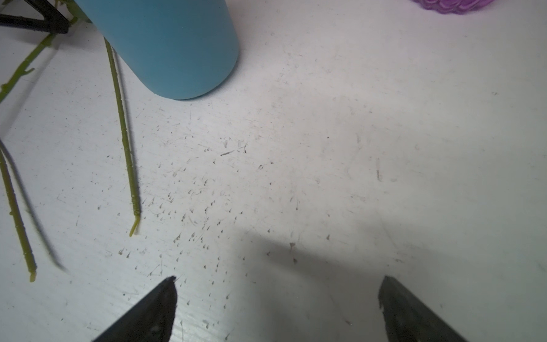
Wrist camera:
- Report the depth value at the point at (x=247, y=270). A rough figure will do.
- That's 0.14 m.
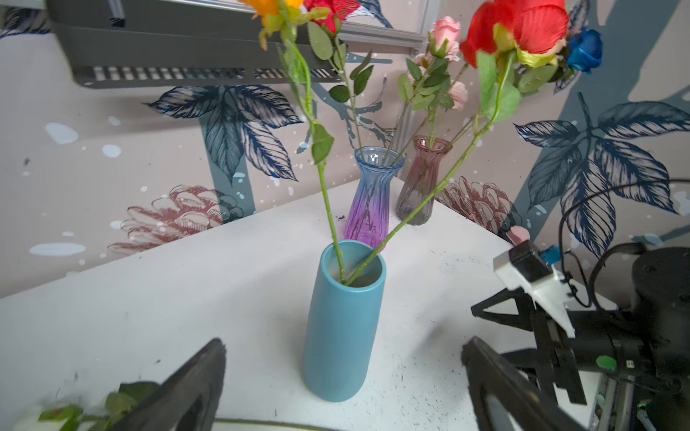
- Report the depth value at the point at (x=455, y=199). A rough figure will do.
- That's 0.83 m.
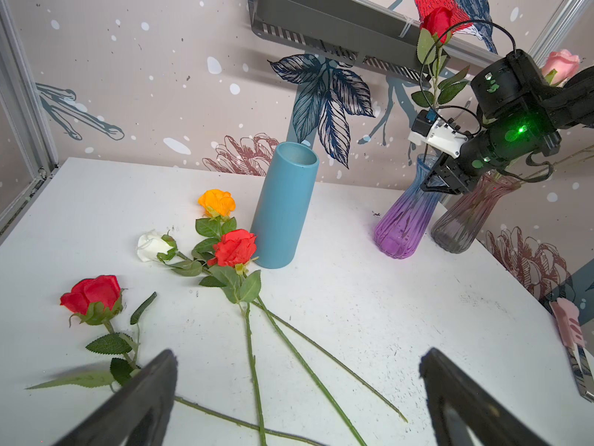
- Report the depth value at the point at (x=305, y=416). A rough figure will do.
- That's 0.33 m.
